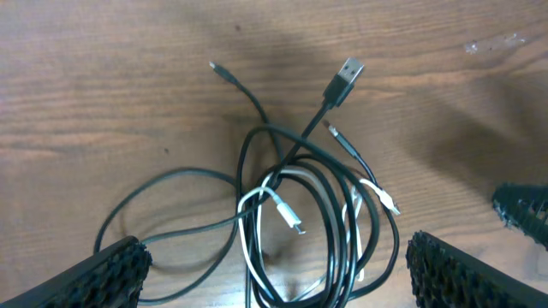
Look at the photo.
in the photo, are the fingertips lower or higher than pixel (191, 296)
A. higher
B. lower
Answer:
A
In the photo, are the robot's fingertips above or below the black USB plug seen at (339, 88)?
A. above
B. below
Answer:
B
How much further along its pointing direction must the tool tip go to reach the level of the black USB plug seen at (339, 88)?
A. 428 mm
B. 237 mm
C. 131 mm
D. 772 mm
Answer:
B
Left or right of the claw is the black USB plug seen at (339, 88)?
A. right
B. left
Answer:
A
